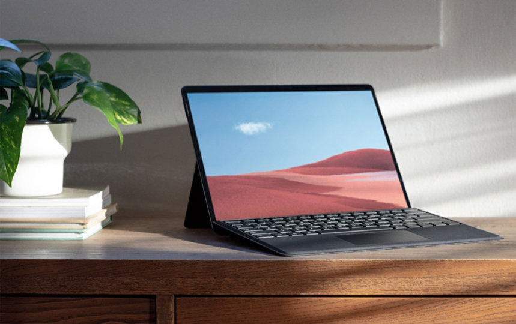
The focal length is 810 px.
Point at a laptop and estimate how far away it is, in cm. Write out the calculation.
Location: (304, 171)
Opposite edges: (188, 123), (501, 238)
Apparent size = √((501 - 188)² + (238 - 123)²) = 333 px
Real size ≈ 46.8 cm
Depth = focal length · real size / apparent size = 810 · 46.8 / 333 = 113.8 cm
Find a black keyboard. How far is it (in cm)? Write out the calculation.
Location: (339, 222)
Opposite edges: (224, 222), (458, 222)
Apparent size = 458 - 224 = 234 px
Real size ≈ 30.6 cm
Depth = focal length · real size / apparent size = 810 · 30.6 / 234 = 105.9 cm
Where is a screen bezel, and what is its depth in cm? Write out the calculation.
Location: (269, 89)
Opposite edges: (190, 125), (382, 118)
Apparent size = √((382 - 190)² + (125 - 118)²) = 192 px
Real size ≈ 27.6 cm
Depth = focal length · real size / apparent size = 810 · 27.6 / 192 = 116.4 cm
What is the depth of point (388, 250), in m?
0.966
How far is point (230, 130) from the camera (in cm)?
113.8
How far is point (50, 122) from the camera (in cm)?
107.5
